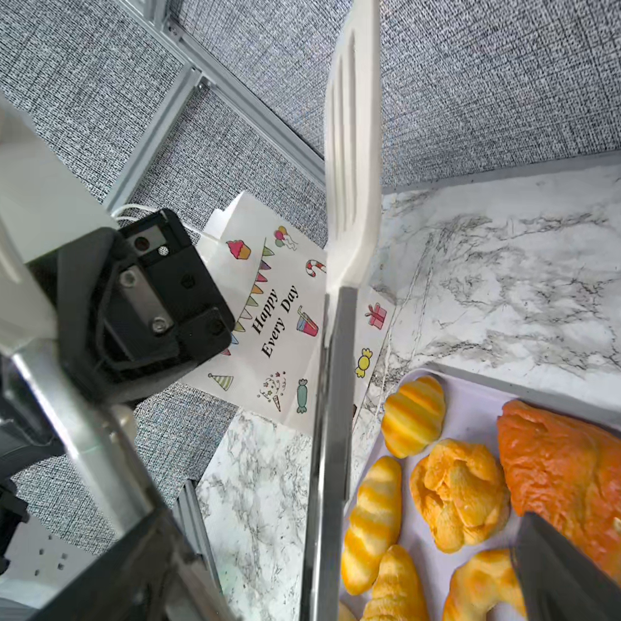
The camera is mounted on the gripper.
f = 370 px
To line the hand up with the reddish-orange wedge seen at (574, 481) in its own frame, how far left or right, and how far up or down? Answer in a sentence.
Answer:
In the gripper's frame, pointing the fingers straight at the reddish-orange wedge seen at (574, 481) calls for a shift of 6.5in to the right and 5.1in down.
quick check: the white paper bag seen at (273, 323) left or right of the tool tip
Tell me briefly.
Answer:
Left, that's it.
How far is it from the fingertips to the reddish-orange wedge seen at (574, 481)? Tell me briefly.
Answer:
Roughly 9.7in.
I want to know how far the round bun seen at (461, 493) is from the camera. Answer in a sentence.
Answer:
The round bun seen at (461, 493) sits about 12.4in away.
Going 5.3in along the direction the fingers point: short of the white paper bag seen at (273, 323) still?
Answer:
Yes.
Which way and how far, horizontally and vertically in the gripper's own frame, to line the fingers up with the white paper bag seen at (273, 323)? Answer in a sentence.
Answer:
Aligning the claw with the white paper bag seen at (273, 323) in the end effector's frame takes 3.2in to the left and 4.5in down.
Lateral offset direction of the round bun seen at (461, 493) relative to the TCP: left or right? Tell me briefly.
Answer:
Confirmed: right.
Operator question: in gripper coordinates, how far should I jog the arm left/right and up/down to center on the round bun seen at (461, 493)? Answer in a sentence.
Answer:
In the tool frame, pointing the fingers straight at the round bun seen at (461, 493) calls for a shift of 3.9in to the right and 6.9in down.
